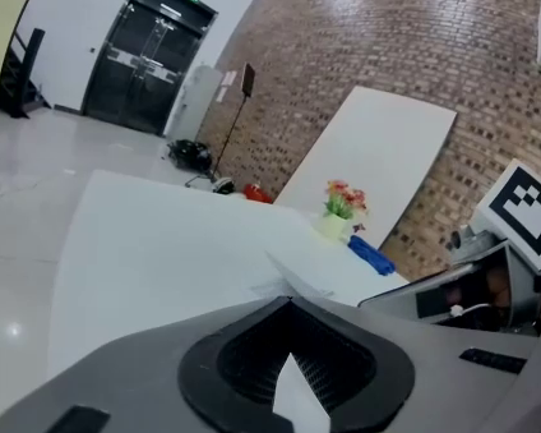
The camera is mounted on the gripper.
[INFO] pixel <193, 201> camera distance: 0.426 metres
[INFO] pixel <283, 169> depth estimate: 2.006 metres
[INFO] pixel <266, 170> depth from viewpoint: 2.201 metres
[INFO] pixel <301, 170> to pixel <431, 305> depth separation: 1.415 metres
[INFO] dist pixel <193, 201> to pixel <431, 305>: 0.443 metres
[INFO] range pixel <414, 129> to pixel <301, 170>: 0.895 metres
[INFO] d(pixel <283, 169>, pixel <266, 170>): 0.277 metres
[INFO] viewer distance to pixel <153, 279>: 0.207 metres
